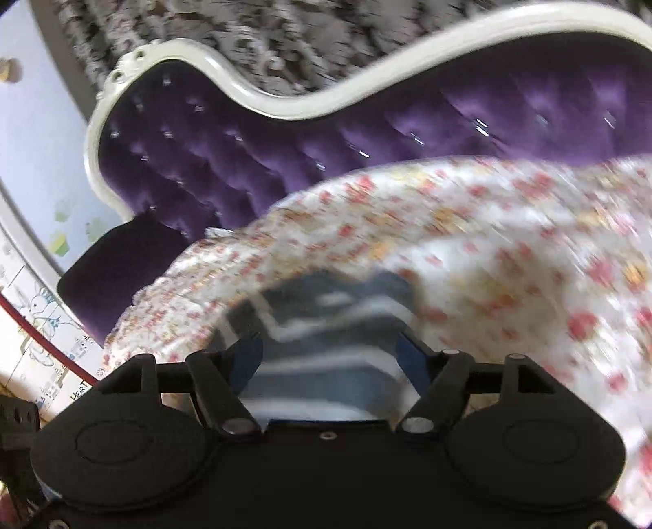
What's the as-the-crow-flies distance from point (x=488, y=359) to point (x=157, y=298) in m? approx. 0.589 m
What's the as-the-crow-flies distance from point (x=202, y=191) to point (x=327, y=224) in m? approx. 0.387 m
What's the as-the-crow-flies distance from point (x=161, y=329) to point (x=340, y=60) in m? approx. 0.525 m
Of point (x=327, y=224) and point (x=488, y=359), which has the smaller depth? point (x=488, y=359)
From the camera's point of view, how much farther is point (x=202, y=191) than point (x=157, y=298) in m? approx. 0.103 m
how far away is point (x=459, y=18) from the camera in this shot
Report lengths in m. approx. 0.279 m
